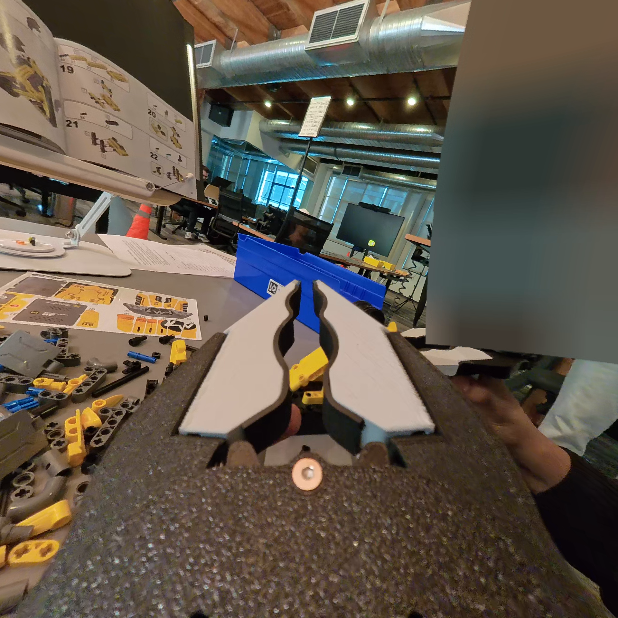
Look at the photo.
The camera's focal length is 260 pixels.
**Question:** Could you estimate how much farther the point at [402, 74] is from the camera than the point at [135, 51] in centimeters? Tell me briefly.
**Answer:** Close to 319.5 centimetres.

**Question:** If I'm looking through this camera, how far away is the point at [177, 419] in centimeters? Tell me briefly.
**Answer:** Around 6.6 centimetres.

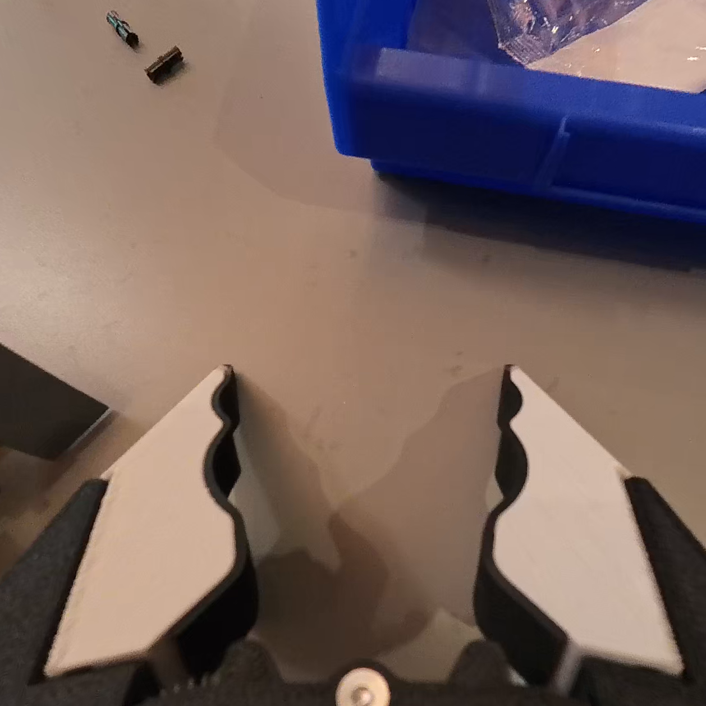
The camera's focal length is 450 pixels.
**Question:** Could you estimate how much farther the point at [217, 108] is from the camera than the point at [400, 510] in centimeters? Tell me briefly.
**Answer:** Close to 6.1 centimetres.

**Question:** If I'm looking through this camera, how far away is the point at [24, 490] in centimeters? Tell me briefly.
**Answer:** Around 14.3 centimetres.

